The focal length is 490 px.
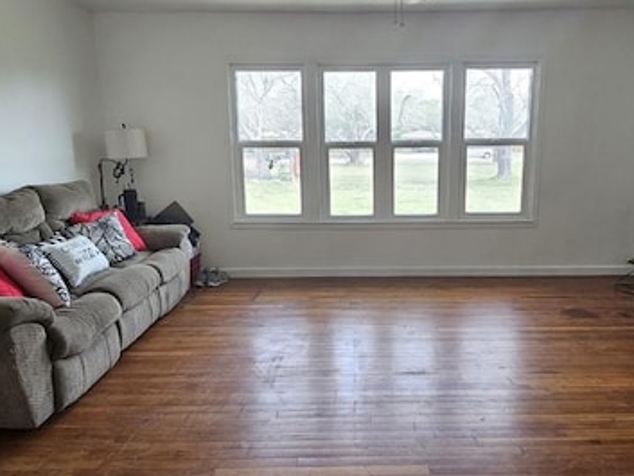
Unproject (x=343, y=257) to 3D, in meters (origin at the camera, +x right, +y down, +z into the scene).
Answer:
(0.31, 0.21, 5.16)

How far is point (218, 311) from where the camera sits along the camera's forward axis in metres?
4.19

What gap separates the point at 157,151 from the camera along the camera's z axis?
16.8 feet

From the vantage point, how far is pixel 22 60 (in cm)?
404

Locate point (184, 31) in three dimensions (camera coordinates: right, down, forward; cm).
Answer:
(-124, -198, 489)

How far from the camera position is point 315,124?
4946 mm

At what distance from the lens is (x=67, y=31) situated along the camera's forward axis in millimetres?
4587

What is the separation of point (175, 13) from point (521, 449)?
15.4ft

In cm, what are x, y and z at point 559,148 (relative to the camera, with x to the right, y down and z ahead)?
(244, -90, 468)

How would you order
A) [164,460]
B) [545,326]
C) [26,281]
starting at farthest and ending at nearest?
[545,326], [26,281], [164,460]

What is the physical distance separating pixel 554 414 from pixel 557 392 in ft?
0.78

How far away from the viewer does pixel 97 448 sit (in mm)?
2376

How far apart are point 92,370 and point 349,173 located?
3030mm

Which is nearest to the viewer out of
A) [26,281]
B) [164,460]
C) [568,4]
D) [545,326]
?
[164,460]

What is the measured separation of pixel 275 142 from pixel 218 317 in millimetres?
1913

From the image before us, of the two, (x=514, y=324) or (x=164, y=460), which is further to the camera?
(x=514, y=324)

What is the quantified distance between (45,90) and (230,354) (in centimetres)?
277

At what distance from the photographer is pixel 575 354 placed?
119 inches

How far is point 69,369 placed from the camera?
2.64m

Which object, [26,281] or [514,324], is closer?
[26,281]

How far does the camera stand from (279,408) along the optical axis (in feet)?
8.58

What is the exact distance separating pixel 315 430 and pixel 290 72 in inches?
142
